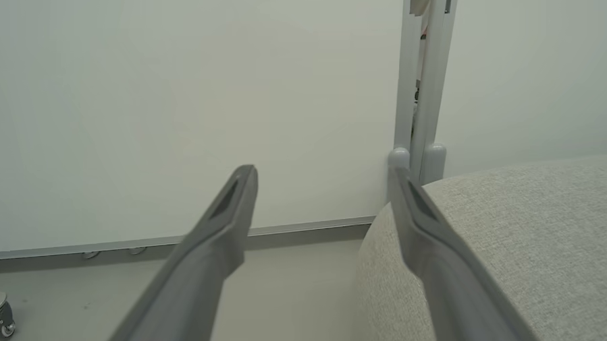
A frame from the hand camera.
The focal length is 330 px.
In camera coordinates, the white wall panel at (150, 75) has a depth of 0.541 m.
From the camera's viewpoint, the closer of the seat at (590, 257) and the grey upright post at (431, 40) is the seat.
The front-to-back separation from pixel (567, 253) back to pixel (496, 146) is 0.388 m.
